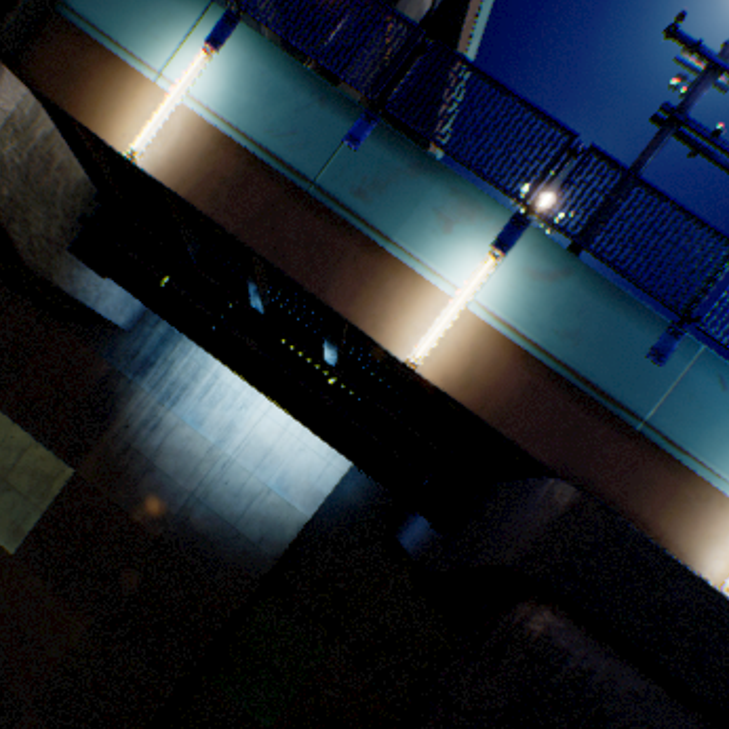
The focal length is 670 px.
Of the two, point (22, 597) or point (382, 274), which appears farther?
point (22, 597)

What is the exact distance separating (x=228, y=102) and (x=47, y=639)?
15.0 metres

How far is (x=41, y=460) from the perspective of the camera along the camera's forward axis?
58.5 ft

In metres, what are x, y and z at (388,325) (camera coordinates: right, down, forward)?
(0.28, -0.49, 9.75)

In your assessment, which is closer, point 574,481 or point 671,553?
point 671,553

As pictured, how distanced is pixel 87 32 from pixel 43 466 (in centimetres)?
1189

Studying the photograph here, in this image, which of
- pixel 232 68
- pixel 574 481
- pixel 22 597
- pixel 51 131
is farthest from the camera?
pixel 22 597

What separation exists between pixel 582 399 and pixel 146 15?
27.4 feet

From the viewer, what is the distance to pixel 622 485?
955 cm

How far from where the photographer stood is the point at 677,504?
953 centimetres

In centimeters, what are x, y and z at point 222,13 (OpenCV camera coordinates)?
(-214, -501, 1032)

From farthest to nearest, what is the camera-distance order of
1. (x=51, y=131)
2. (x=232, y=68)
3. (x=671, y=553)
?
(x=51, y=131) → (x=232, y=68) → (x=671, y=553)

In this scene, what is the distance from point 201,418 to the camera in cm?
1818

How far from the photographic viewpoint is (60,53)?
10.2 m

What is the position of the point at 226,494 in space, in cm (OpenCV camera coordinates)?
(-384, 359, 1790)

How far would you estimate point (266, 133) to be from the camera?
10075 millimetres

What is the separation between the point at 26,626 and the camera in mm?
17096

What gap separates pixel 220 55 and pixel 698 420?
838 cm

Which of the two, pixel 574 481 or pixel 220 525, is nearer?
pixel 574 481

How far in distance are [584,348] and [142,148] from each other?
6866 millimetres

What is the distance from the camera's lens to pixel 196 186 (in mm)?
9963

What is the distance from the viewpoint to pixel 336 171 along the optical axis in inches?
395

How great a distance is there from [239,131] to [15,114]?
11.0 ft
